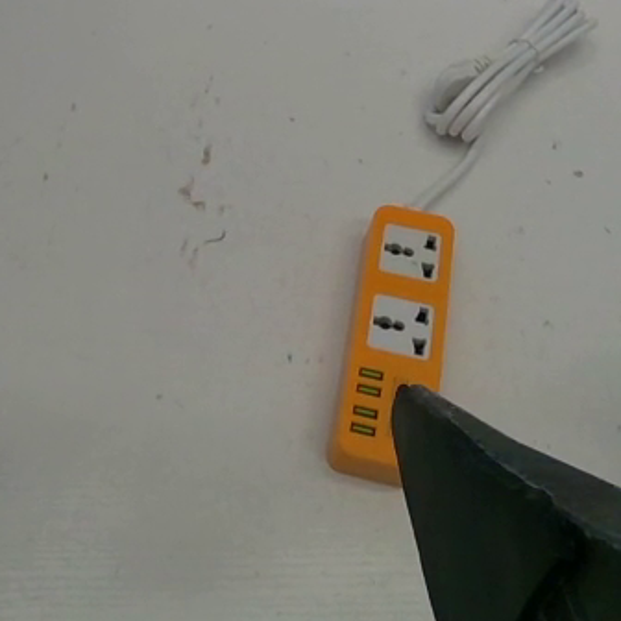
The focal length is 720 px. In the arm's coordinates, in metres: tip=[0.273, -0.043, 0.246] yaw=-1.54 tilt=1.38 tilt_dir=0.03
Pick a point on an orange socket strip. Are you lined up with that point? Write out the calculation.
Orange socket strip: pixel (401, 305)
Spot straight below the gripper: (193, 578)
Gap right in the image ≈ 0.112 m
Gap up in the image ≈ 0.137 m
Image right, in the arm's axes = (cos(yaw), sin(yaw)) = (cos(-1.54), sin(-1.54)) = (0.031, -1.000)
Image up, in the arm's axes = (-sin(yaw), cos(yaw)) = (1.000, 0.031)
Move = gap right × image right + gap up × image up = 0.112 × (0.031, -1.000) + 0.137 × (1.000, 0.031) = (0.140, -0.108) m
New position = tip + move = (0.273, -0.043) + (0.140, -0.108) = (0.413, -0.151) m
Length of the move = √(0.140² + (-0.108)²) = 0.177 m
Lined up (within 0.02 m)? 0.177 ≥ 0.02, so no
